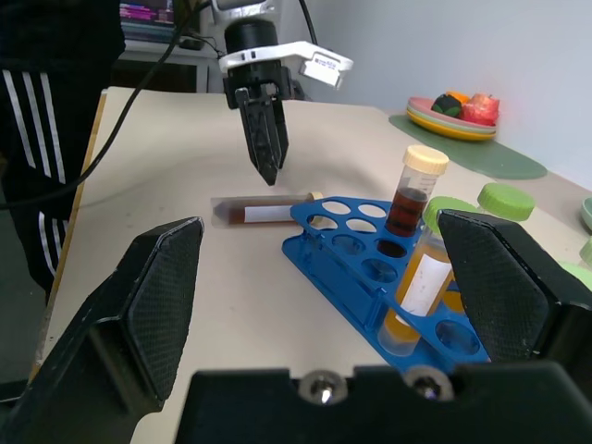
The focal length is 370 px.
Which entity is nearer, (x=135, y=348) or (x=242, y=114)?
(x=135, y=348)

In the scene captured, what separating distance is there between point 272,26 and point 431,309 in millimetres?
270

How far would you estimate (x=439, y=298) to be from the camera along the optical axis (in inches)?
8.97

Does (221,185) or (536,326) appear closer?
(536,326)

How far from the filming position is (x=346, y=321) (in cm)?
28.4

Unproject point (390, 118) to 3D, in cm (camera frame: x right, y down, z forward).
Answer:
(22.0, -22.8, 81.9)

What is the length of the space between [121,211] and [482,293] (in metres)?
0.34

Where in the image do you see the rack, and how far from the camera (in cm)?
(370, 278), 25.8 cm

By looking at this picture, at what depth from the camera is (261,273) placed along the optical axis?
314 mm

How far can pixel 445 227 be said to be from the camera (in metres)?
0.10

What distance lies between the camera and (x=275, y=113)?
33.3cm

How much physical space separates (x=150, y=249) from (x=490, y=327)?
7.3 cm

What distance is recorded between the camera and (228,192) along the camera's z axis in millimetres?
413

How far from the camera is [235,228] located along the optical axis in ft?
1.18

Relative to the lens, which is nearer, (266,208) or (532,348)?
(532,348)

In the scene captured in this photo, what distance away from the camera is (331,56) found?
30.9 centimetres

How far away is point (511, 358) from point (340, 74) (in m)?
0.29

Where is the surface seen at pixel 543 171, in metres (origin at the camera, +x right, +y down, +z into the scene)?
(0.466, -0.092, 0.678)
